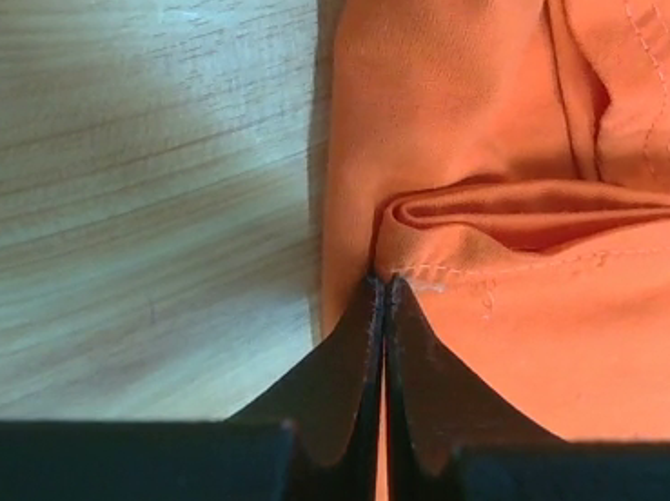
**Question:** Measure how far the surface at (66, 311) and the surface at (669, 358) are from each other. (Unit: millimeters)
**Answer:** 170 millimeters

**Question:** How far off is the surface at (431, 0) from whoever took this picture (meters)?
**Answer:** 0.111 meters

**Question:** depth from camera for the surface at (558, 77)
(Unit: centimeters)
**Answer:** 14.0 centimeters

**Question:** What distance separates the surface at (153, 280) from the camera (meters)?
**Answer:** 0.126 meters

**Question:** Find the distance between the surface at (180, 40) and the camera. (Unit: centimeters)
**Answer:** 10.6 centimeters

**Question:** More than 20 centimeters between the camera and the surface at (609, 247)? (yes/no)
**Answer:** no

